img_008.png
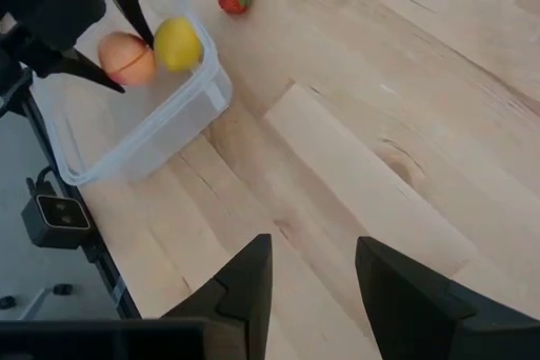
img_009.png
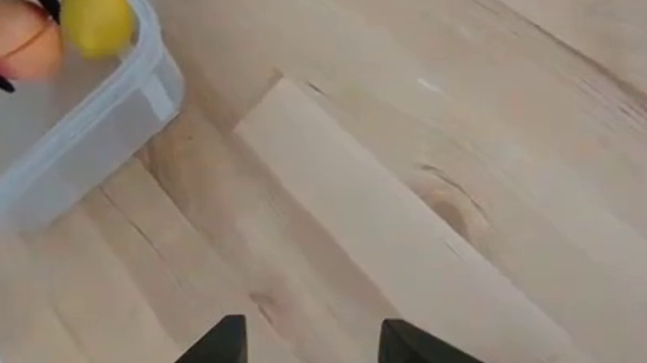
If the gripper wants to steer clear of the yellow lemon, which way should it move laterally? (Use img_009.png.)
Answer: right
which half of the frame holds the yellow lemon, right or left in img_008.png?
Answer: left
